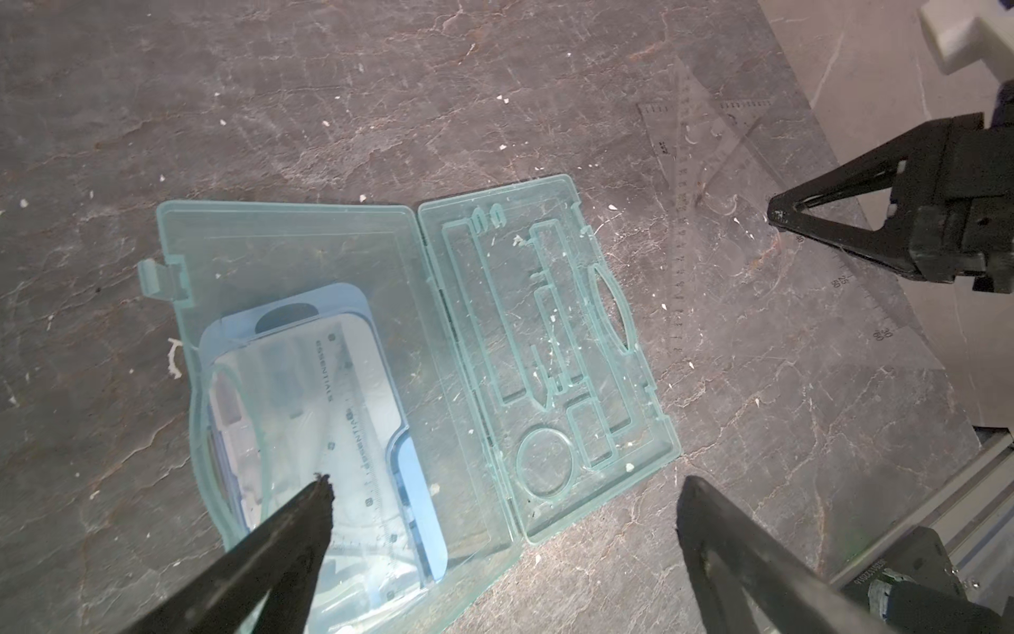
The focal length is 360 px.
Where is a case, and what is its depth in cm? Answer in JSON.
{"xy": [286, 246], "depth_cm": 26.4}
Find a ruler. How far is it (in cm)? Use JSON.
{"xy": [708, 164], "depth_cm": 41.3}
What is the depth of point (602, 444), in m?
0.293
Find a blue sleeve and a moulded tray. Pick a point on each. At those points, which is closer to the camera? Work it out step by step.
Blue sleeve: pixel (416, 494), depth ≈ 23.2 cm
Moulded tray: pixel (548, 330), depth ≈ 30.6 cm
Depths: 23.2 < 30.6
Closer to the camera: blue sleeve
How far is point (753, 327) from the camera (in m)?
0.369
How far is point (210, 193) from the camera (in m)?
0.260
